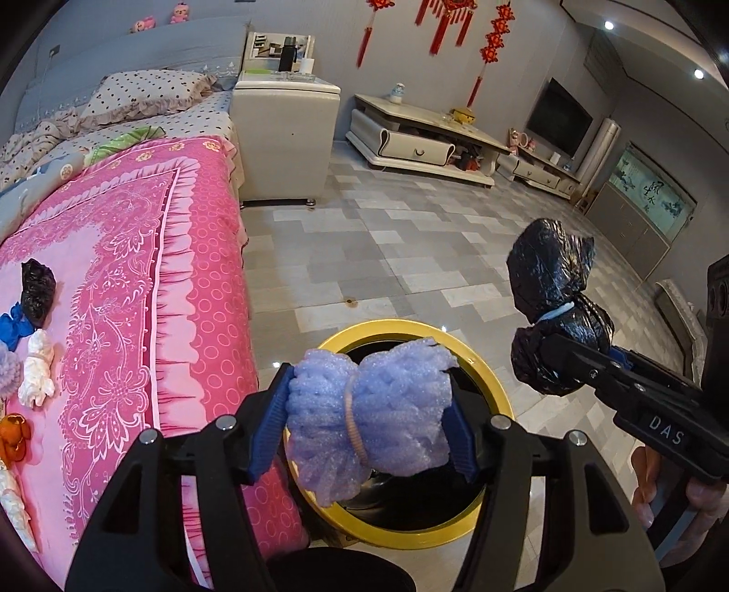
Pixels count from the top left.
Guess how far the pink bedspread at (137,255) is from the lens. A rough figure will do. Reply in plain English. The pink bedspread at (137,255) appears at a camera distance of 259 millimeters.
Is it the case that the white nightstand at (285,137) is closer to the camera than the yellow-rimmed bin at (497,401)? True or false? false
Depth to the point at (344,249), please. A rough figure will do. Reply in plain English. Relative to the camera, the point at (344,249) sits at a depth of 1180 millimeters.
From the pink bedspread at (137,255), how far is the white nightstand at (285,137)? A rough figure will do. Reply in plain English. Taking depth into account, the pink bedspread at (137,255) and the white nightstand at (285,137) are 981 millimeters apart.
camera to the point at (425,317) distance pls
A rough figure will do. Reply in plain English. The distance from the camera to the point at (425,317) comes out to 1029 millimeters.
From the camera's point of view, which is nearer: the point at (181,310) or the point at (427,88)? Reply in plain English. Of the point at (181,310) and the point at (427,88), the one in front from the camera's view is the point at (181,310).
